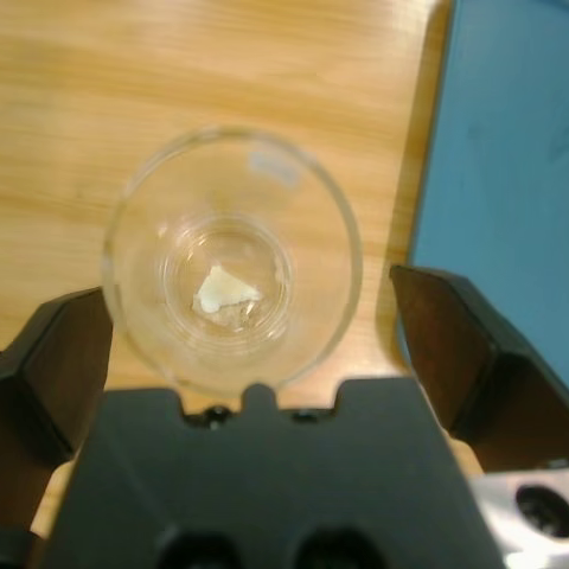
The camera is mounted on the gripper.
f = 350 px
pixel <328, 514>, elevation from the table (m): 0.140
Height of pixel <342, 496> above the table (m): 0.139
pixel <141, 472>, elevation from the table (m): 0.132
